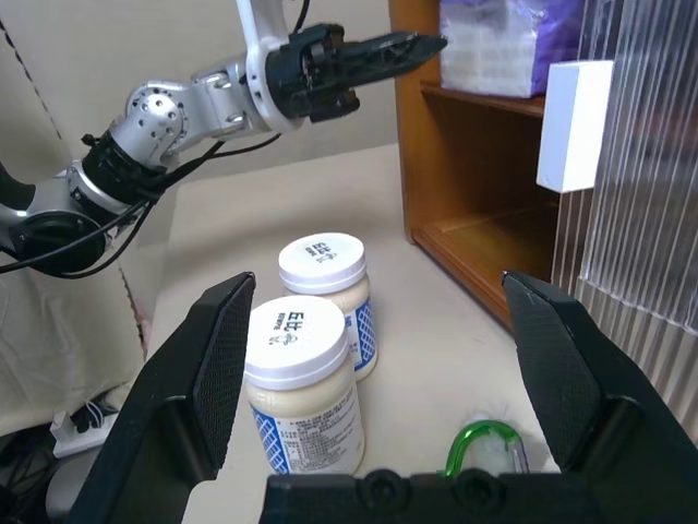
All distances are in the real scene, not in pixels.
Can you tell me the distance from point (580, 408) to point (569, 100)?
164mm

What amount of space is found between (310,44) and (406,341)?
0.737ft

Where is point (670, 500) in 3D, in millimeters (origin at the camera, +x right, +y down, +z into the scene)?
(47, 34, 60)

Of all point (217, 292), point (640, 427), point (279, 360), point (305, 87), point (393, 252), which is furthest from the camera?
point (393, 252)

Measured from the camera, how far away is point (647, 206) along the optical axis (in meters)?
0.19

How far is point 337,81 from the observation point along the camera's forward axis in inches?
11.30

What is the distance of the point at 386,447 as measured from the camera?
0.850 feet

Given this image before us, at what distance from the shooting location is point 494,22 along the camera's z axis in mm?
258

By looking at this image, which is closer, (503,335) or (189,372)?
(189,372)

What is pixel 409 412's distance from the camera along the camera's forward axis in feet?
0.92

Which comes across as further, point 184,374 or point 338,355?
point 338,355

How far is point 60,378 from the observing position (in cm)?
114.9

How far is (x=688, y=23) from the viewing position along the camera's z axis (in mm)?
155

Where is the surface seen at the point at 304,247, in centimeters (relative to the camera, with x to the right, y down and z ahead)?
(-2.4, -0.8, 28.9)

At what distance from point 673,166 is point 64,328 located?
1283 millimetres

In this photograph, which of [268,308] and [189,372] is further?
[268,308]

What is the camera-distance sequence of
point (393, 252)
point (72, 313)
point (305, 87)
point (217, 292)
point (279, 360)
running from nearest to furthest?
point (217, 292) < point (279, 360) < point (305, 87) < point (393, 252) < point (72, 313)

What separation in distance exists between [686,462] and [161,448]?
0.251 feet

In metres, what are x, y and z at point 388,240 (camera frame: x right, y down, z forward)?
(0.054, -0.021, 0.475)

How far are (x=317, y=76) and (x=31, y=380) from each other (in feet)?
4.08

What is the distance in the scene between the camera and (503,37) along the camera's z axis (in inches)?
10.00

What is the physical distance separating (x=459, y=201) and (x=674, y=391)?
0.867ft

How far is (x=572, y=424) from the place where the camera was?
7.4 cm
